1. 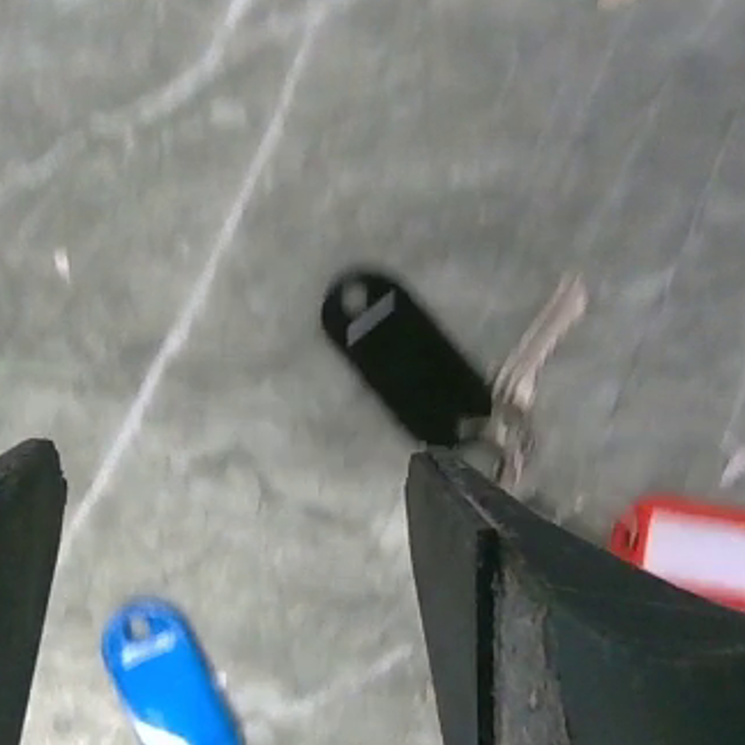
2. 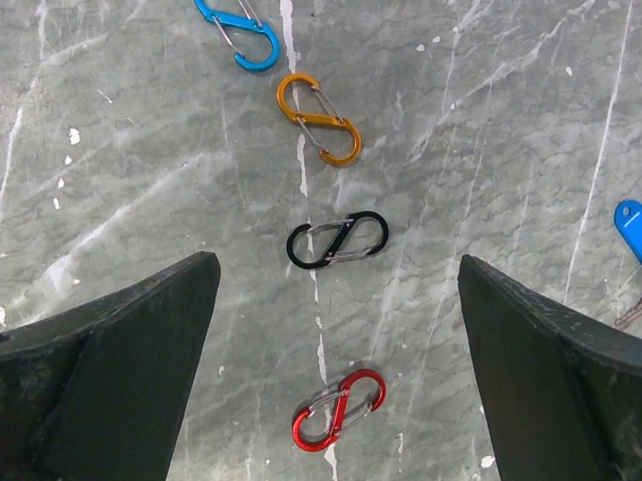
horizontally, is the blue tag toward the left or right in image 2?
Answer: right
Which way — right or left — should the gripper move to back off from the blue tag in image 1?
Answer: right
